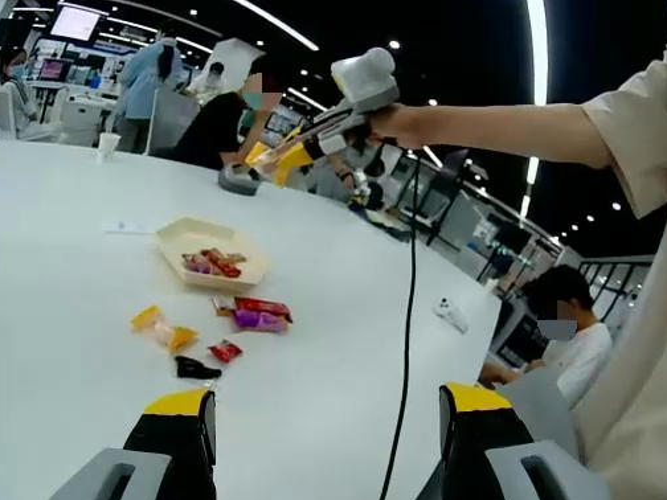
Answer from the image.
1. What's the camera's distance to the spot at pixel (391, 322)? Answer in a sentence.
The spot at pixel (391, 322) sits about 59.4 cm away.
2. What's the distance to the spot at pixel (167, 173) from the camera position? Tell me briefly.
About 77.3 cm.
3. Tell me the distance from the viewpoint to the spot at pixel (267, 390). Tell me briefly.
Depth: 28.5 cm.
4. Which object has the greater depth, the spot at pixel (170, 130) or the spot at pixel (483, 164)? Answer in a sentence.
It would be the spot at pixel (483, 164).
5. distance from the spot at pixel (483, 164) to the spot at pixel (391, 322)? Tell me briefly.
Straight line: 553.5 cm.
